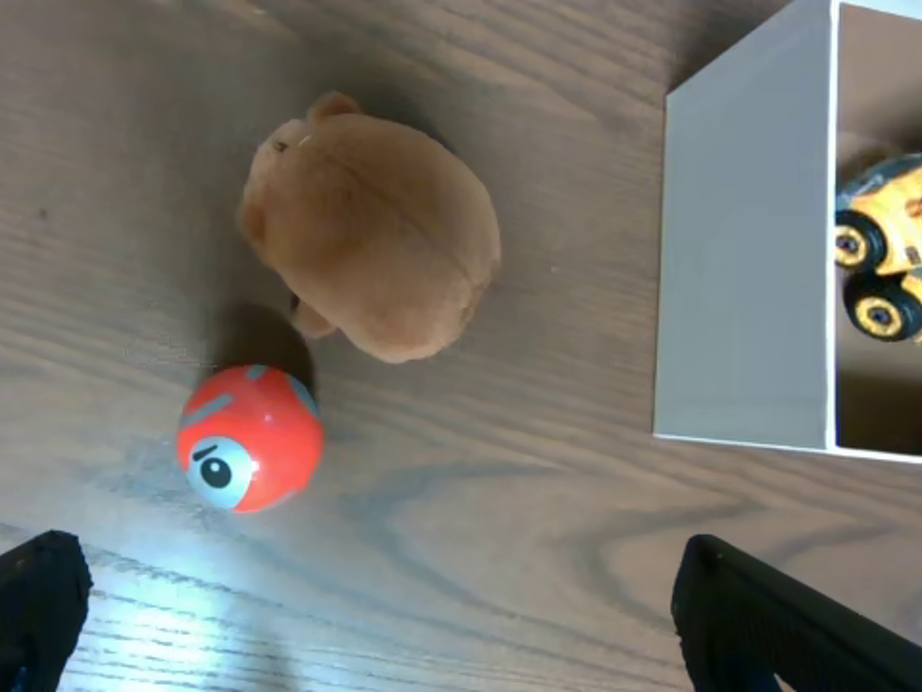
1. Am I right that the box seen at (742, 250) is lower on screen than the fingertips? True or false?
False.
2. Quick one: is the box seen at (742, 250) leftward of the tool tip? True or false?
False.
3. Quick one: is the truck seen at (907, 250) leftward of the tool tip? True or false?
False.
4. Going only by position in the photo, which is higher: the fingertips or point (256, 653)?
The fingertips.
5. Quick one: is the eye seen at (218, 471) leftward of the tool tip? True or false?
True.
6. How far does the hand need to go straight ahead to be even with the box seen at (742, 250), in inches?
7.5
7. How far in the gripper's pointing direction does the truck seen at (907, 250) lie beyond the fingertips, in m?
0.222
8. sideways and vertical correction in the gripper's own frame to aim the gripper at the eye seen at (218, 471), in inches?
2.2 to the left, 2.8 down
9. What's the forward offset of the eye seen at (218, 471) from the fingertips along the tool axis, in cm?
11.5
